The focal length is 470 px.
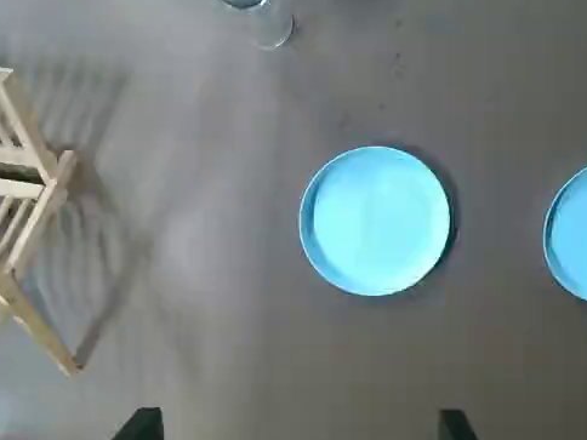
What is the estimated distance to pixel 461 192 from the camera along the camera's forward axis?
57.5 centimetres

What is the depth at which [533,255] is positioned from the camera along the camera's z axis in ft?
1.891

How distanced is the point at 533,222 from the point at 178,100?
46.5 centimetres

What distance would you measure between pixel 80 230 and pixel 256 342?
269 millimetres

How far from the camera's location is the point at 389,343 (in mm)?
609

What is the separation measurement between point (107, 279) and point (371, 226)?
0.352m

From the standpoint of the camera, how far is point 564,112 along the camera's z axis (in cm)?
55.2

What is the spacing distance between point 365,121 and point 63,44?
37.3 centimetres

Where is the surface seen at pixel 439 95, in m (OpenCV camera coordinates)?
(0.177, -0.150, 0.563)

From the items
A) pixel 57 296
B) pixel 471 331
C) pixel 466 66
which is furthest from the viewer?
pixel 57 296

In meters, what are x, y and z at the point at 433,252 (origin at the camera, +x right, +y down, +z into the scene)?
(0.177, 0.041, 0.579)

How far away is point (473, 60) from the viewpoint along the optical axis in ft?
1.817

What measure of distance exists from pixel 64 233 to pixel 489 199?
1.784 ft

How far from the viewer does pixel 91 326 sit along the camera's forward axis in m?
0.642

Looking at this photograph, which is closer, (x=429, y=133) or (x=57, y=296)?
(x=429, y=133)

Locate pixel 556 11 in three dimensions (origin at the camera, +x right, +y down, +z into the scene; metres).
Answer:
(0.307, -0.244, 0.538)

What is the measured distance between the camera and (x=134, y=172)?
609mm

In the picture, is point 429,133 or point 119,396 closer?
point 429,133

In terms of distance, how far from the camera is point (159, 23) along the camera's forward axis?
22.90 inches

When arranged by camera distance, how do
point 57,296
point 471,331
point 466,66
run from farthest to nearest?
point 57,296
point 471,331
point 466,66

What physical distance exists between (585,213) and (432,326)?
0.783 feet

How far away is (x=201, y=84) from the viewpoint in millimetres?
587
